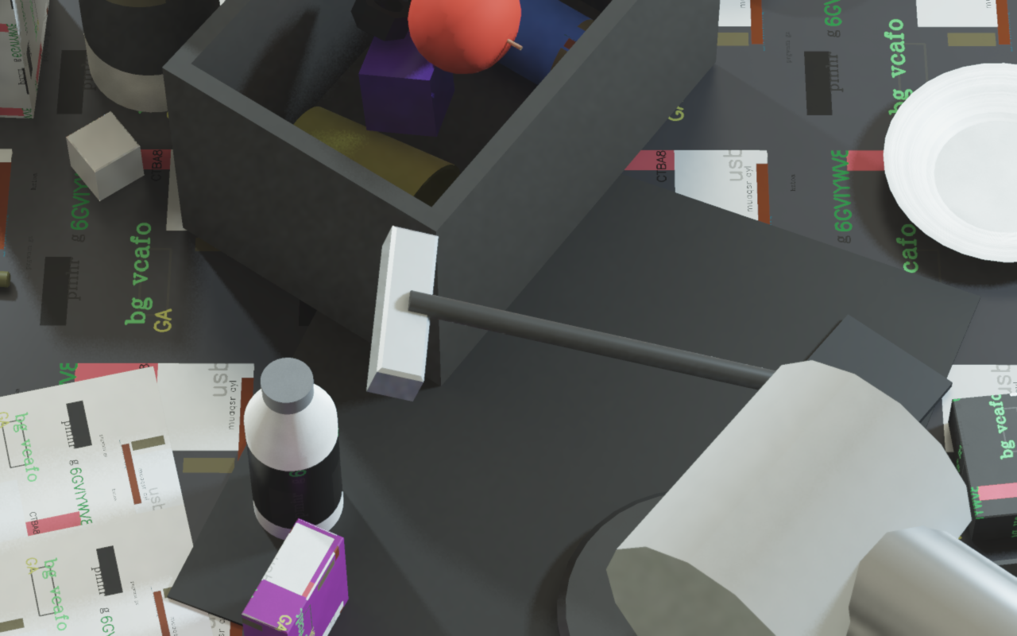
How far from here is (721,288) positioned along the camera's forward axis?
8.024 ft

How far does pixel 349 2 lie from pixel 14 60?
0.698ft

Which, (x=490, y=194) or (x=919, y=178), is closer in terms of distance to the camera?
(x=490, y=194)

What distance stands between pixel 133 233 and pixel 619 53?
33.4 centimetres

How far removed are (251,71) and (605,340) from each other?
0.433m

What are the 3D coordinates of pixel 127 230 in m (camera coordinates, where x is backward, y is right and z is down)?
(-2.473, -0.239, -0.055)

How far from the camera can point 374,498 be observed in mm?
2366

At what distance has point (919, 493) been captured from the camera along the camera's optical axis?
169.0 cm

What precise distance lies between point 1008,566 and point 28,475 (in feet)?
1.930

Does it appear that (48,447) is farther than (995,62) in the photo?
No

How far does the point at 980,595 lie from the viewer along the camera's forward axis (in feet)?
5.478

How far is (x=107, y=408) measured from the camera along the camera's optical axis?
7.883 feet

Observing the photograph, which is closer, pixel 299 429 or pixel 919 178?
pixel 299 429

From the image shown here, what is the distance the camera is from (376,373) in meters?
2.025

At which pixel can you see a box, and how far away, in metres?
(300, 586), 2.249 metres

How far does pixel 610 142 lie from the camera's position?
2444 millimetres

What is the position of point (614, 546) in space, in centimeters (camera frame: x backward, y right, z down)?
(-232.7, 6.3, 13.5)

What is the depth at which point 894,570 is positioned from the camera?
5.484ft
